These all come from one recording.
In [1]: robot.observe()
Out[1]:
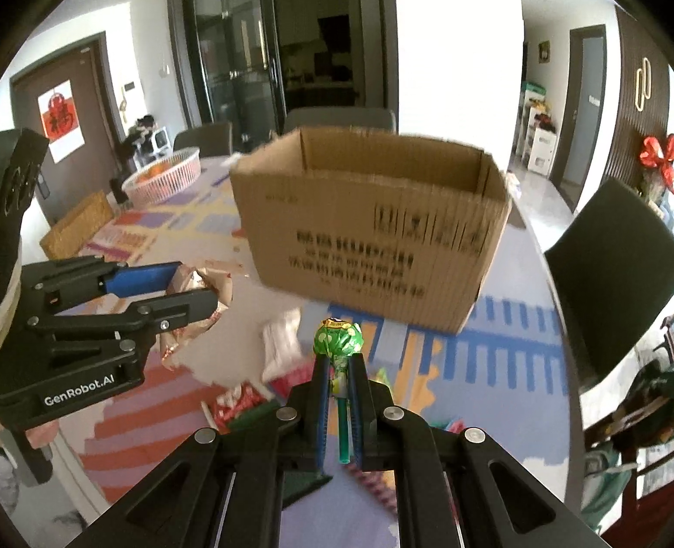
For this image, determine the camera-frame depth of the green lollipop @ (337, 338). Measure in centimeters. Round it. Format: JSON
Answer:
{"value_cm": 12}
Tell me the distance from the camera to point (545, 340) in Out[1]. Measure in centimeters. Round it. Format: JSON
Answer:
{"value_cm": 23}
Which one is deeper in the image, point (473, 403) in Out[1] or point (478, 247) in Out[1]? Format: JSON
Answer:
{"value": "point (473, 403) in Out[1]"}
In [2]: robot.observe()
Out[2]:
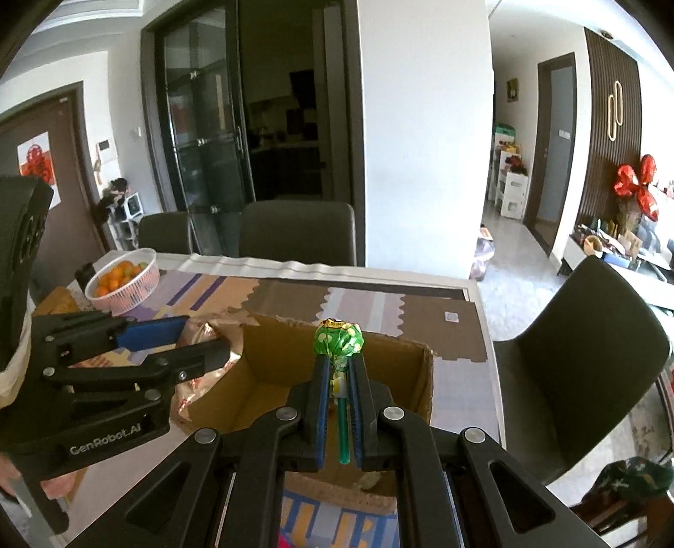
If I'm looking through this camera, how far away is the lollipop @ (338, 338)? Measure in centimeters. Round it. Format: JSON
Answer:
{"value_cm": 12}
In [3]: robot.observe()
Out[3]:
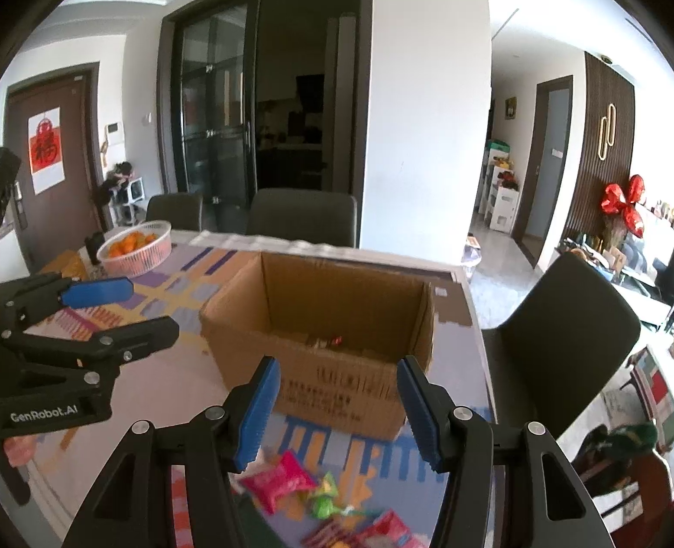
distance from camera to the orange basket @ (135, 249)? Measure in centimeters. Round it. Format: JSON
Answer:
{"value_cm": 57}
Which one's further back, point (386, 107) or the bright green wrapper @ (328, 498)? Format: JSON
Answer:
{"value": "point (386, 107)"}
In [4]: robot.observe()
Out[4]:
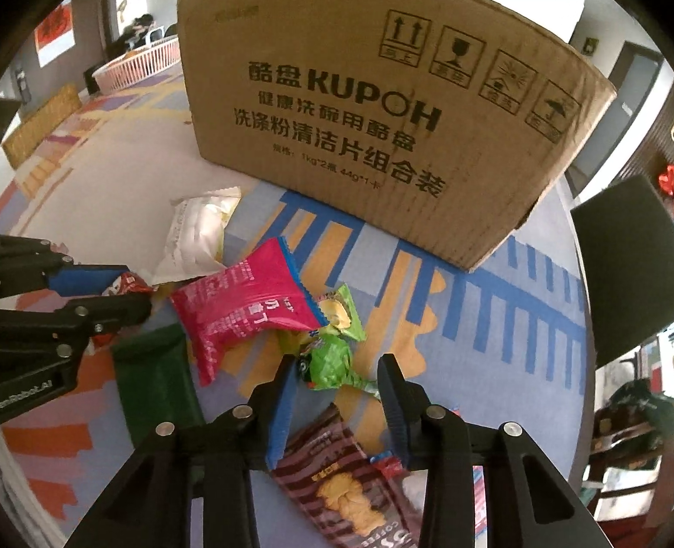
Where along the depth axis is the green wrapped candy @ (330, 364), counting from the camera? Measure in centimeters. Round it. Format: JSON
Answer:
{"value_cm": 11}
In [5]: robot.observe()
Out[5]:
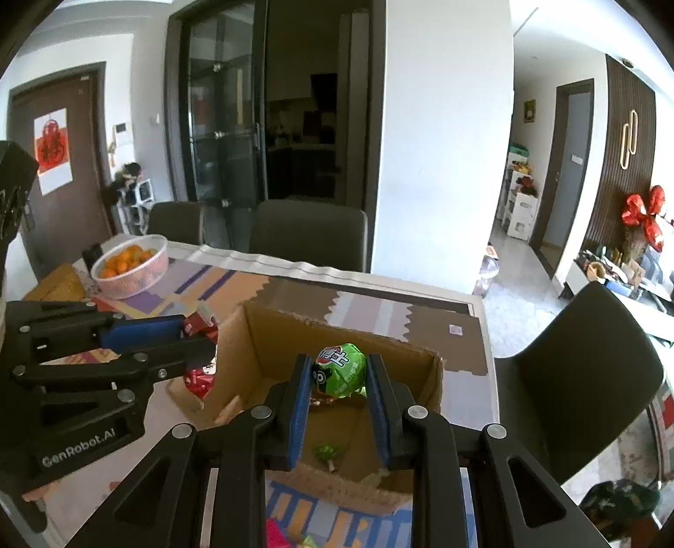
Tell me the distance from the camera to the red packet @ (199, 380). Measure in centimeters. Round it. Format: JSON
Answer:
{"value_cm": 13}
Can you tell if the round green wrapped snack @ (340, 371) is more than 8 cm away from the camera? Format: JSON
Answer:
{"value": true}
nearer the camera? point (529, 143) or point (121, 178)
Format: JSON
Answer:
{"value": "point (121, 178)"}
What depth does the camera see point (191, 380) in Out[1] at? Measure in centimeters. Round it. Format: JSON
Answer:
{"value_cm": 23}
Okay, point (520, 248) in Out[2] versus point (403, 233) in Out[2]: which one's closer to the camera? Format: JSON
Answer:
{"value": "point (403, 233) in Out[2]"}
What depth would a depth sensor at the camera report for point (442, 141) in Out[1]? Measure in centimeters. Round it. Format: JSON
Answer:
{"value_cm": 25}
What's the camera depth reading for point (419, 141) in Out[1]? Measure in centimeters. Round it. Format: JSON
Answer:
{"value_cm": 26}
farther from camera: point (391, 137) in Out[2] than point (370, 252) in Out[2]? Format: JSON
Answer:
{"value": false}
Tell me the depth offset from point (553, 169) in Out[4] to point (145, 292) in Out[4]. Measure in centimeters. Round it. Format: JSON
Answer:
{"value_cm": 4}
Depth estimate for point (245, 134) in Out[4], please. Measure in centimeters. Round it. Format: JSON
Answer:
{"value_cm": 15}
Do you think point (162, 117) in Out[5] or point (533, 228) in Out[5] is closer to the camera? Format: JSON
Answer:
{"value": "point (162, 117) in Out[5]"}
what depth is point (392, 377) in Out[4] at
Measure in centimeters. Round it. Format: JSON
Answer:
{"value_cm": 9}
